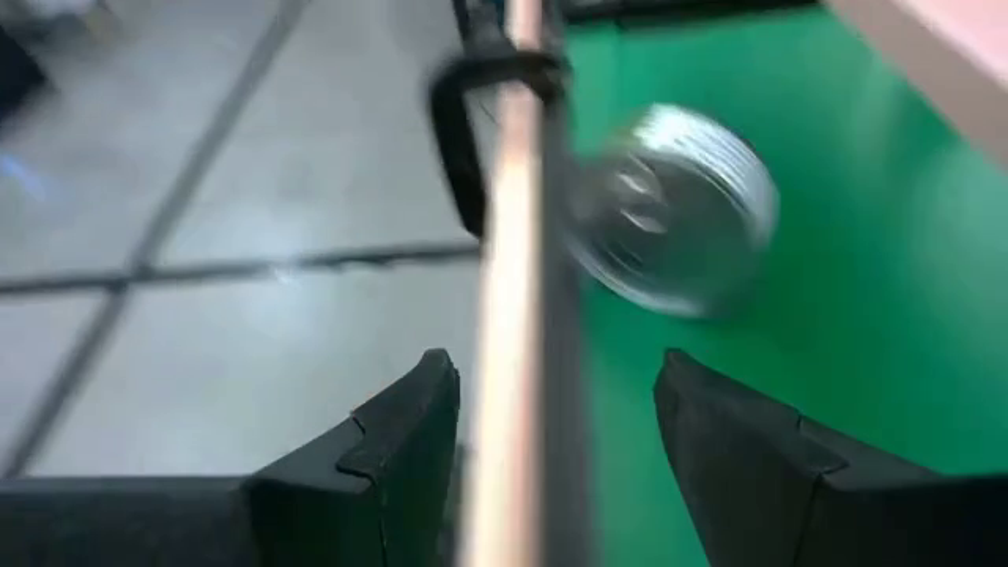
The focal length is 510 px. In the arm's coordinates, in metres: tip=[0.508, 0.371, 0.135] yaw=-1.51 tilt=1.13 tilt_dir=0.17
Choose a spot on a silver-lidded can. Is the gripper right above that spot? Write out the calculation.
Silver-lidded can: at (673, 197)
Spot straight below the gripper: (603, 538)
Offset right in the picture ~ 0.047 m
Offset up in the picture ~ 0.108 m
Picture right, in the arm's axes = (cos(yaw), sin(yaw)) = (cos(-1.51), sin(-1.51)) = (0.061, -0.998)
Picture up, in the arm's axes = (-sin(yaw), cos(yaw)) = (0.998, 0.061)
Move = offset right * picture right + offset up * picture up = 0.047 * (0.061, -0.998) + 0.108 * (0.998, 0.061) = (0.111, -0.040) m
Goal = tip + move = (0.508, 0.371) + (0.111, -0.040) = (0.619, 0.331) m
Distance to move = sqrt(0.111**2 + (-0.040)**2) = 0.118 m
Lined up (within 0.02 m)? 0.118 >= 0.02, so no
